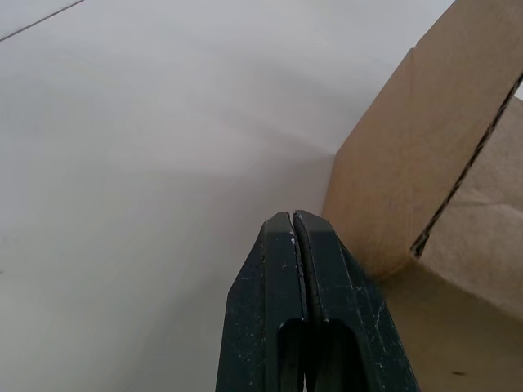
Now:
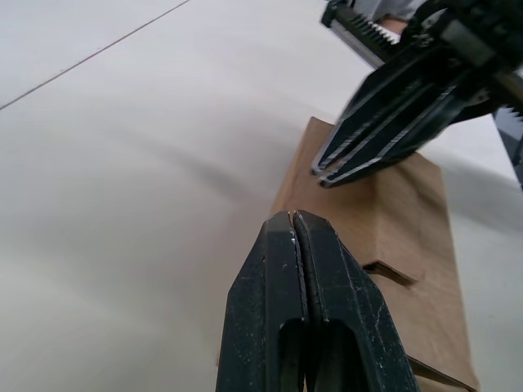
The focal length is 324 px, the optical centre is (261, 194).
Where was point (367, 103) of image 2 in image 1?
moved
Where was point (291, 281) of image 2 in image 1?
on the gripper
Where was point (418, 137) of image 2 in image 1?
moved
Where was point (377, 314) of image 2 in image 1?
on the gripper
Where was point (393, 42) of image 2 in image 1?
out of view
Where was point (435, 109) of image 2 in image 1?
moved
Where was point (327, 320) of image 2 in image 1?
on the gripper
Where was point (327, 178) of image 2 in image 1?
moved
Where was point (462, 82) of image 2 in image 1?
out of view
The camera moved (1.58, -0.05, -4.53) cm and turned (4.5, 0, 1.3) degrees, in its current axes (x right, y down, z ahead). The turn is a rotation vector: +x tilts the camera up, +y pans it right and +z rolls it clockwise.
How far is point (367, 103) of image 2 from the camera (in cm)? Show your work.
In image 1: it moved, so can't triangulate
Estimated depth ≈ 10.7 cm
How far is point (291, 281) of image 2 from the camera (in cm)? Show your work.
In image 1: it moves with the camera, so can't triangulate
Estimated depth ≈ 6.3 cm
